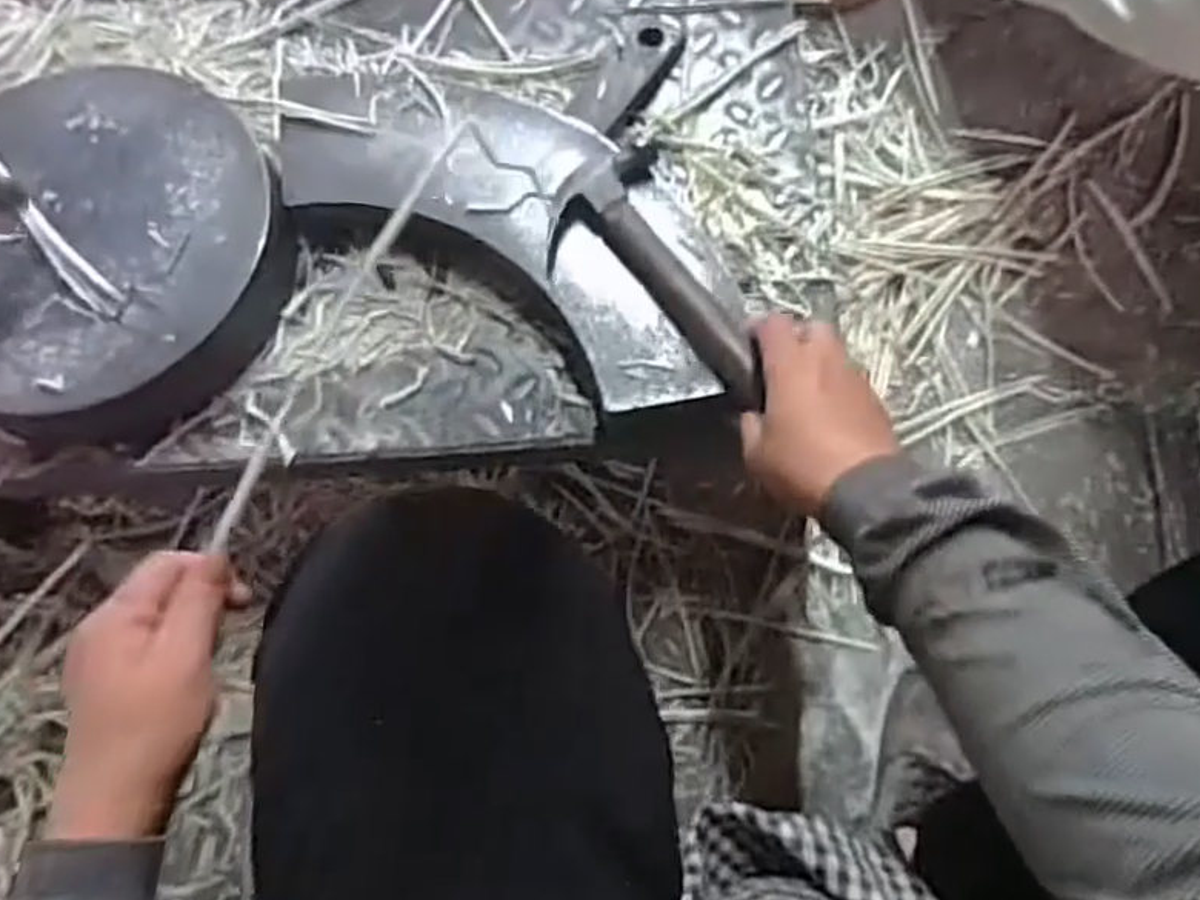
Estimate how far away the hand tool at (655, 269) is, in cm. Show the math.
Edge pixels: (573, 171), (761, 410)
True span across the view: about 19.7 cm
Apparent span = sqrt((761 - 573)^2 + (410 - 171)^2) = 304 px
Focal length: about 970 px
Distance = focal length * true span / apparent span = 970 * 19.7 / 304 = 62.9 cm
